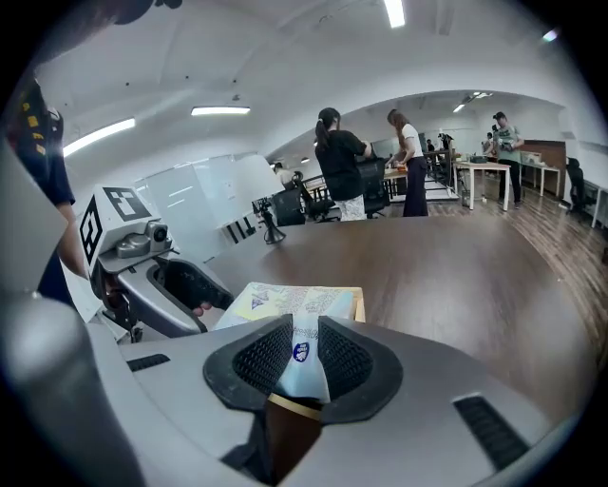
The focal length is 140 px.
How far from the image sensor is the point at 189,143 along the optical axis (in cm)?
229.2

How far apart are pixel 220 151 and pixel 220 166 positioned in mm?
422

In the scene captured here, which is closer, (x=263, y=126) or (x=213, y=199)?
(x=213, y=199)

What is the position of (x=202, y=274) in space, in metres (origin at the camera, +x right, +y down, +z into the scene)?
(-0.145, 0.042, 0.177)

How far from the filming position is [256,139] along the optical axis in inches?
142.65

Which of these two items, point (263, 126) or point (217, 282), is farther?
point (263, 126)

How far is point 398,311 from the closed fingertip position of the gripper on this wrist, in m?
0.168

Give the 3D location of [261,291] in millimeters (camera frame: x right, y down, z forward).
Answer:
(-59, 63, 187)

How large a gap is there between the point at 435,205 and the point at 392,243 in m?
2.798

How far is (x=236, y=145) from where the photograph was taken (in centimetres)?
317.2

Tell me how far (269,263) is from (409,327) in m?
0.395

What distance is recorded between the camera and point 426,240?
295 mm

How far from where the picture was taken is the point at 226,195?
10.209 ft

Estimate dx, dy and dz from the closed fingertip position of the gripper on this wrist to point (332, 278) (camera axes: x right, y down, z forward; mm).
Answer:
(64, 18, 193)

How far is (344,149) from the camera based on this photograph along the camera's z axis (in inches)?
42.42

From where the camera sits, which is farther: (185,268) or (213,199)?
(213,199)

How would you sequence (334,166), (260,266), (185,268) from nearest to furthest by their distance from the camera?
(185,268)
(260,266)
(334,166)

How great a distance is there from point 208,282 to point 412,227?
0.503m

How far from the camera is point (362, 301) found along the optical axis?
13.8 cm

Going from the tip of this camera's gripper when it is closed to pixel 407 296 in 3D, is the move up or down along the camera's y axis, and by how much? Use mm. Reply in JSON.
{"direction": "down", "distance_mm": 29}

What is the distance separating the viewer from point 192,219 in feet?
8.311

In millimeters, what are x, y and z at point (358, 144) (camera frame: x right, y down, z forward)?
(443, -837, 1008)

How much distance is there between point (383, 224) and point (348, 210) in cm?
98.8

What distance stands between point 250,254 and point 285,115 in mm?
4007

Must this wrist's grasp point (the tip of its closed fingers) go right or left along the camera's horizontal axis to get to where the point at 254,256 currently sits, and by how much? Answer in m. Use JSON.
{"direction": "left", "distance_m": 0.196}

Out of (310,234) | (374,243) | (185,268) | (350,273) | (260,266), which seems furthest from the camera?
(310,234)

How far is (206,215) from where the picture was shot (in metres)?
2.765
